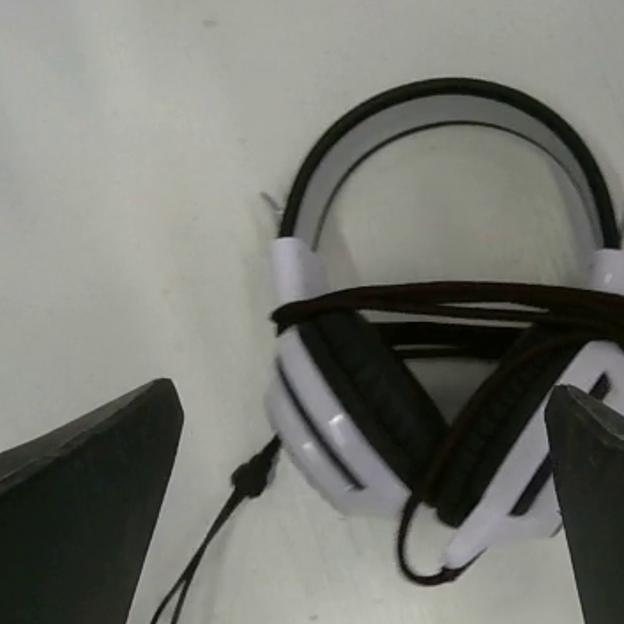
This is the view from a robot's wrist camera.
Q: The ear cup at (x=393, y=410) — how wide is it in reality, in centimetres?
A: 2.7 centimetres.
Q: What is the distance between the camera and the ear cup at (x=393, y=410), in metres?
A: 0.253 metres.
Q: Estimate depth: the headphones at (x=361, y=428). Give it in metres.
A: 0.253 metres.
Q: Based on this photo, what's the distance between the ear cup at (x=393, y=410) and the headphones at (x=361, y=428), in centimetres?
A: 1.3 centimetres.
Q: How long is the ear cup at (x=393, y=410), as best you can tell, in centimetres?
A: 6.9 centimetres.
